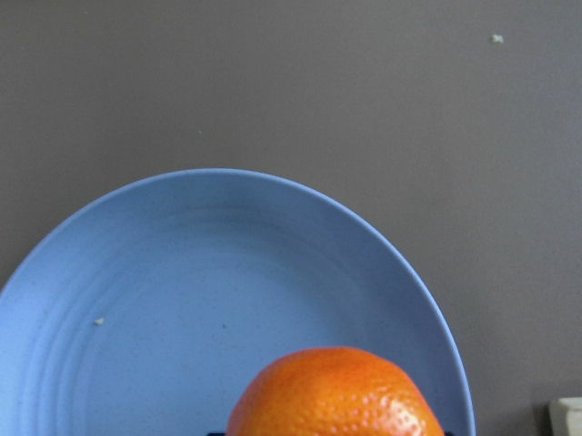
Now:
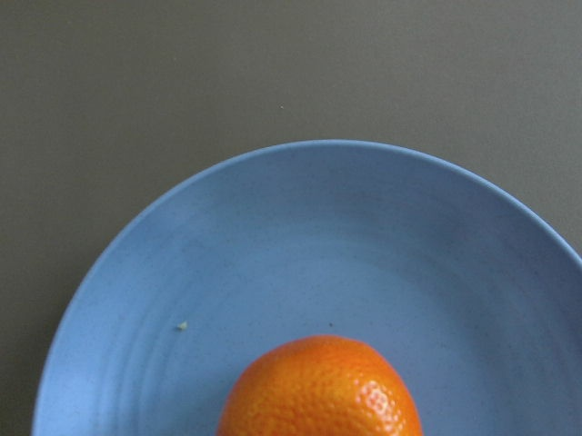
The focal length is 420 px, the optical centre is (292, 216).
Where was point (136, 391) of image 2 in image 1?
[56, 375]
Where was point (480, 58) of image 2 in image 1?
[376, 94]
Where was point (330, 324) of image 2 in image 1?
[224, 326]
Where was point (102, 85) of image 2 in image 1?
[48, 106]
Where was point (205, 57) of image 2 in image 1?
[138, 84]
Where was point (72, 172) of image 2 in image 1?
[18, 183]
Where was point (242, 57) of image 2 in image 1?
[169, 85]
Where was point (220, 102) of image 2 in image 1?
[148, 125]
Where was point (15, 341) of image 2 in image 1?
out of view
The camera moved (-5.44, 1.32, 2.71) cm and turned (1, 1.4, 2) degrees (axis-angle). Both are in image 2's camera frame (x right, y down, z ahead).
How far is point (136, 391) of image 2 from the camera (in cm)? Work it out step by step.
Same point in image 1: (56, 375)
Lens distortion: small
Without the rotation = (56, 375) rotated by (-1, -1.4, -2) degrees = (47, 394)
Disparity in x = 47 - 136 = -89 px
Pixels from centre = 47 - 292 = -245 px
Depth = (focal length * move right - pixels from centre * move ahead) / disparity = (420 * (-5.44) - (-245) * 2.71) / (-89) = (-2284.8 - (-663.95)) / (-89) = -1620.85 / (-89) = 18.2 cm
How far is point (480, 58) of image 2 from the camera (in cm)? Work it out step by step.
Same point in image 1: (376, 94)
Lens distortion: small
Without the rotation = (376, 94) rotated by (-1, -1.4, -2) degrees = (361, 100)
Disparity in x = 361 - 480 = -119 px
Pixels from centre = 361 - 292 = 69 px
Depth = (focal length * move right - pixels from centre * move ahead) / disparity = (420 * (-5.44) - 69 * 2.71) / (-119) = (-2284.8 - 186.99) / (-119) = -2471.79 / (-119) = 20.8 cm
